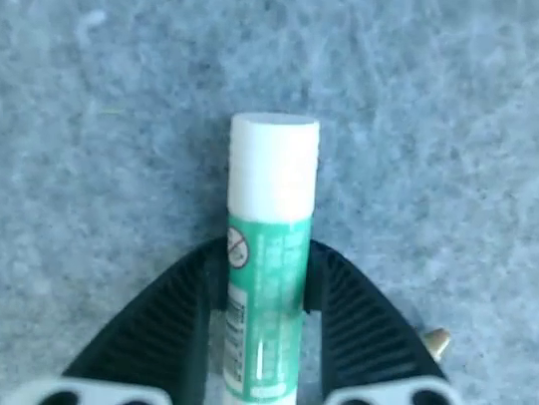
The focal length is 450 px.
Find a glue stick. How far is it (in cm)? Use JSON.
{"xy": [272, 186], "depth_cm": 9.6}
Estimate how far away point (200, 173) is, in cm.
11.4
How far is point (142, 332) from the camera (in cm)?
8.8
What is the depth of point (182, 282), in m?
0.100
